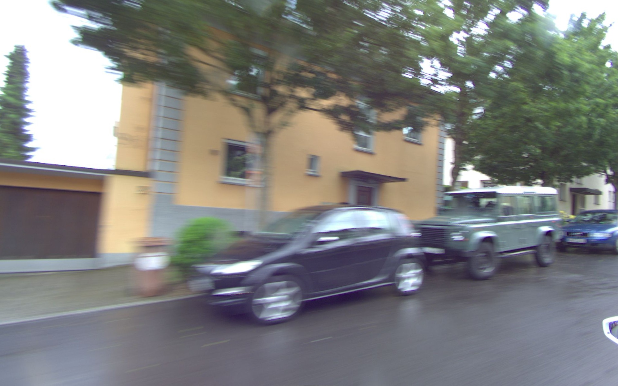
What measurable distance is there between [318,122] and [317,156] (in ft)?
4.00

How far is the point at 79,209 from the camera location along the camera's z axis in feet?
29.0

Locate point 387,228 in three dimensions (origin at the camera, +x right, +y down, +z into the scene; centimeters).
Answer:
(132, 55, 548)

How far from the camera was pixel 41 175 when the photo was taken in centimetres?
819

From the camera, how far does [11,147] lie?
54.7ft

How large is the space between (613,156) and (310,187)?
52.1ft

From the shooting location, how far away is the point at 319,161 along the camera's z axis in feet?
39.0

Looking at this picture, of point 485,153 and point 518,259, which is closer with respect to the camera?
point 518,259

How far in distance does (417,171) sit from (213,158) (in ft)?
31.4

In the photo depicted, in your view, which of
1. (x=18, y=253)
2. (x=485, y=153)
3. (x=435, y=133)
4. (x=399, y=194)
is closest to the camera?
(x=18, y=253)

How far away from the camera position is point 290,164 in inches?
442

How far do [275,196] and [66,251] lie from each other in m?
6.07

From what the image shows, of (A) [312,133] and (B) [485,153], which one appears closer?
(A) [312,133]

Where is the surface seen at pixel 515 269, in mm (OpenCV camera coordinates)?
(4798, 1674, 7448)

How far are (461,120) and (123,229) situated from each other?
35.5 ft

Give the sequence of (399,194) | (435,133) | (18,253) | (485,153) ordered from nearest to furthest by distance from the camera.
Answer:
(18,253) < (485,153) < (399,194) < (435,133)

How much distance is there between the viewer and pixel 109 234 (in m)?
8.25

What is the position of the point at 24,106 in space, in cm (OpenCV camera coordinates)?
(-1567, -467, 1730)

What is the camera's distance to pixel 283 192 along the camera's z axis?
11052 millimetres

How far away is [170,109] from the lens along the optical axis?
9.06 m

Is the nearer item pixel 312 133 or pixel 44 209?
pixel 44 209

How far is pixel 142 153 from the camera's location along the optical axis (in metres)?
9.48

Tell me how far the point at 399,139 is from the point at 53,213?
12.6 metres
